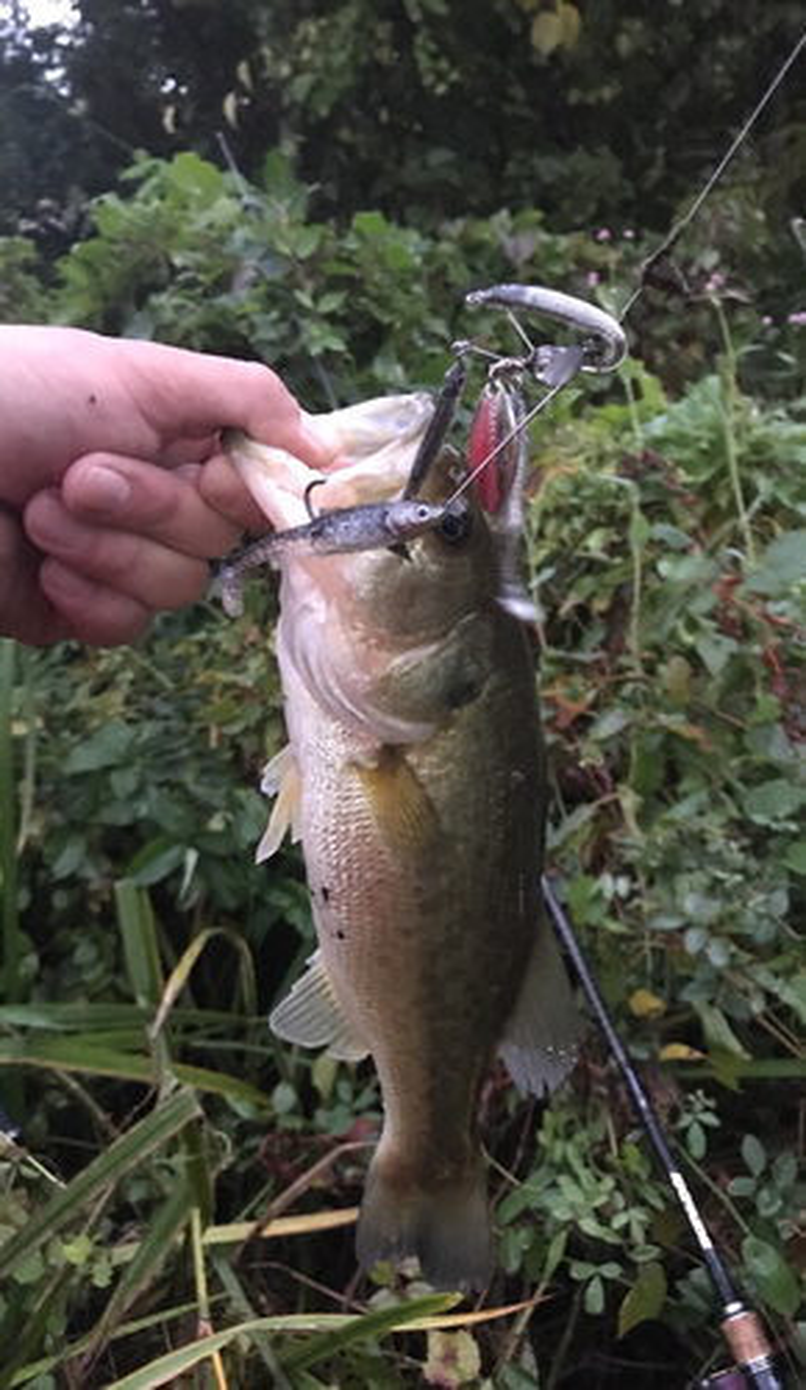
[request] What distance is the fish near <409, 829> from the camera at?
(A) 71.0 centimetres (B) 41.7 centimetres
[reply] B
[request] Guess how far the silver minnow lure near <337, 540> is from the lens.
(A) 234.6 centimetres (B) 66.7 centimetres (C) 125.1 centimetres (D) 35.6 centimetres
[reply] D
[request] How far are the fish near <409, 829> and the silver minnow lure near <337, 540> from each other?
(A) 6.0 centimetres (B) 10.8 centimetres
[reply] B
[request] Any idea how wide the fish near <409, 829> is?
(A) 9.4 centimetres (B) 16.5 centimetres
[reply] A
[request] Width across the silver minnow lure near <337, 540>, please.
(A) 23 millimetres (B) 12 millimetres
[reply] B
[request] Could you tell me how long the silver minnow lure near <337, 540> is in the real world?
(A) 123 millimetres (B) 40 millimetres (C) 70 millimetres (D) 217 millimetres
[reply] C
